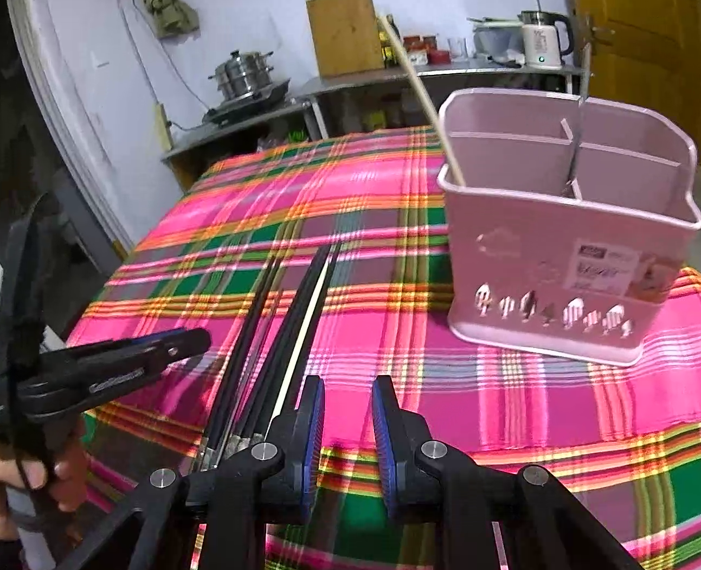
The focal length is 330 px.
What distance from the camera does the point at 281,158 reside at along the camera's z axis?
596 millimetres

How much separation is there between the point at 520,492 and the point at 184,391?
9.97 inches

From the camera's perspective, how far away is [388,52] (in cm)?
126.3

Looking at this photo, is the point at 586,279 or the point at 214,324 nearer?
the point at 586,279

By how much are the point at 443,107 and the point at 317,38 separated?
1555 mm

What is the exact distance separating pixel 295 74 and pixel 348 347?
1.646 metres

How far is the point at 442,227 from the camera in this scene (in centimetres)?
30.9

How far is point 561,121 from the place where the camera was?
0.167 metres

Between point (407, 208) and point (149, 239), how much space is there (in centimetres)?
42.7

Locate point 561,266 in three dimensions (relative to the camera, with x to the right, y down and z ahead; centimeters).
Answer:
(10.9, -1.1, 14.7)

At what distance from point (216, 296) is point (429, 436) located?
0.285 meters

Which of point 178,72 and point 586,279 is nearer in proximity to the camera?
point 586,279

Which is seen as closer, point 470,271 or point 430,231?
point 470,271

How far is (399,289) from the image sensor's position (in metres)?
0.263

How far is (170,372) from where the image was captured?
25.8 cm

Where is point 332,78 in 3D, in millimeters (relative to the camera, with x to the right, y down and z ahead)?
(-79, -939, 1310)

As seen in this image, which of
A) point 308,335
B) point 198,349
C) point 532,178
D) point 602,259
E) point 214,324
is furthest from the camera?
point 214,324

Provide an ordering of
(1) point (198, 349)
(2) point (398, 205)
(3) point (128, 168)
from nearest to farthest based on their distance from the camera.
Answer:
1. (1) point (198, 349)
2. (2) point (398, 205)
3. (3) point (128, 168)

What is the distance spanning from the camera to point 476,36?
1.141 metres

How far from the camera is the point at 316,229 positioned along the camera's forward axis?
35.6 cm

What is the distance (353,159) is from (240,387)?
0.385 m

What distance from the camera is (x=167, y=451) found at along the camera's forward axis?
198mm

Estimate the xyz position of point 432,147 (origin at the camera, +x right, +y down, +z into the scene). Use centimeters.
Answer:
(12.6, -21.2, 47.4)
